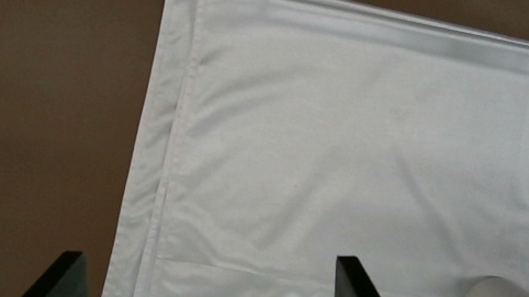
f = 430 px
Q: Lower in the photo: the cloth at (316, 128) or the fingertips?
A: The fingertips
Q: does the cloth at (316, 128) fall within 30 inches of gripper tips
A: Yes
